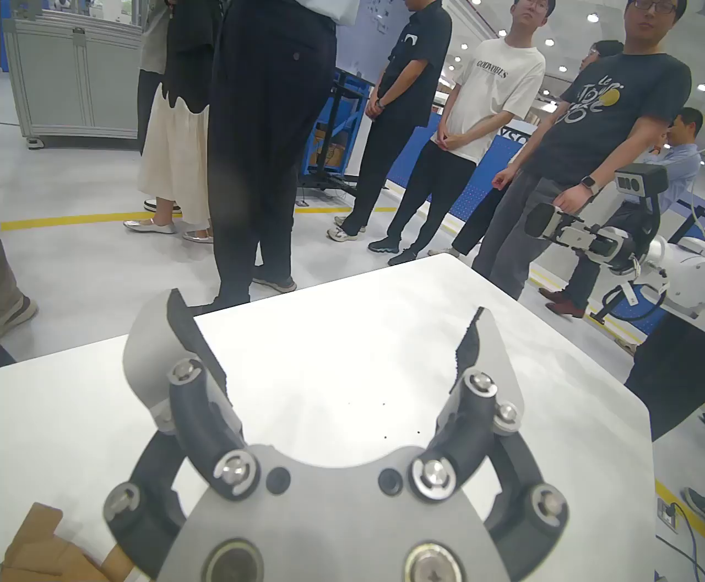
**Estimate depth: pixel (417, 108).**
The camera is 150.7 centimeters from pixel (417, 108).

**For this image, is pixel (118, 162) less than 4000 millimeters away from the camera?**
yes

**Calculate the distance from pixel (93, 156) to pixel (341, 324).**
Around 280.2 centimeters, point to point.

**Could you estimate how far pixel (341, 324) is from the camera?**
Close to 41.0 centimeters.

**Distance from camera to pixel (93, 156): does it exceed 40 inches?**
yes

